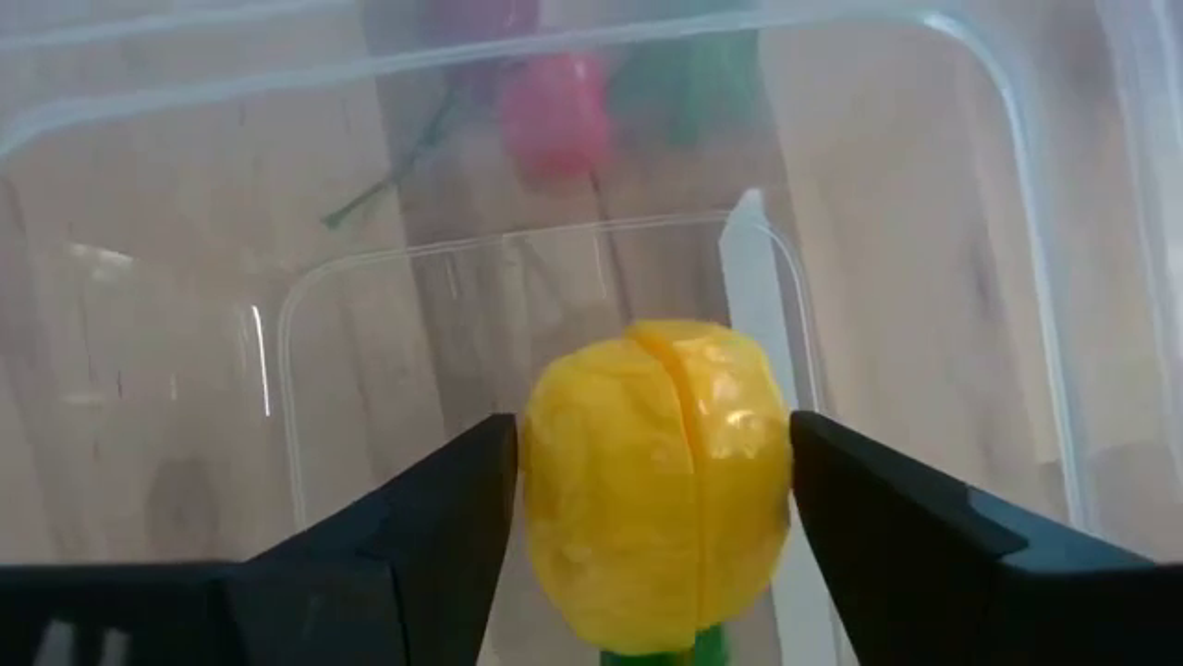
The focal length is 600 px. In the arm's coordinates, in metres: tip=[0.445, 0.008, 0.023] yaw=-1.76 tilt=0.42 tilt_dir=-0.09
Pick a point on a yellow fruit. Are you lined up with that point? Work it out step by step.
Yellow fruit: at (657, 485)
Going straight down, the gripper lands at: (661, 437)
Offset right in the image ≈ -0.002 m
Offset up in the image ≈ -0.006 m
Image right, in the arm's axes = (cos(yaw), sin(yaw)) = (cos(-1.76), sin(-1.76)) = (-0.188, -0.982)
Image up, in the arm's axes = (-sin(yaw), cos(yaw)) = (0.982, -0.188)
Move = offset right × image right + offset up × image up = -0.002 × (-0.188, -0.982) + (-0.006) × (0.982, -0.188) = (-0.006, 0.003) m
Goal = tip + move = (0.445, 0.008) + (-0.006, 0.003) = (0.439, 0.011) m
Distance to move = √((-0.006)² + 0.003²) = 0.007 m
Lined up (within 0.02 m)? 0.007 < 0.02, so yes
